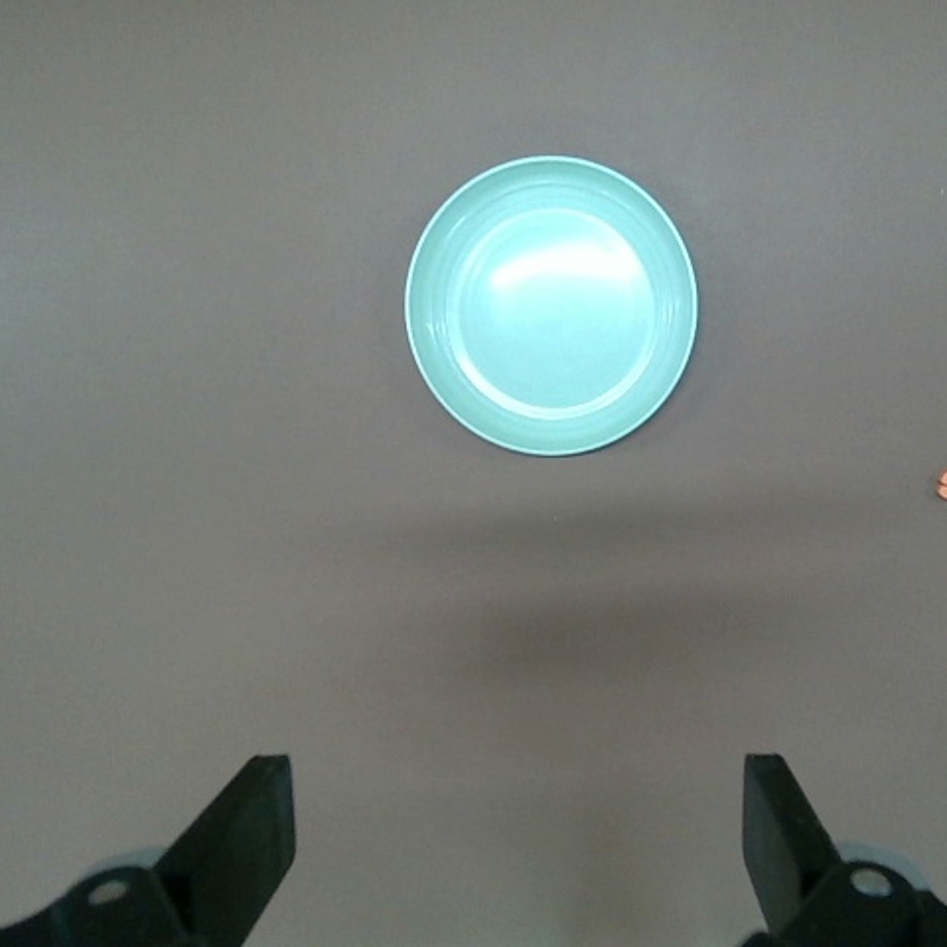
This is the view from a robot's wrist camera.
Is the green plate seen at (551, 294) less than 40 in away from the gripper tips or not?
yes
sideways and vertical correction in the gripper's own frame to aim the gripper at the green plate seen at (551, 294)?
0.1 in to the left, then 6.3 in up
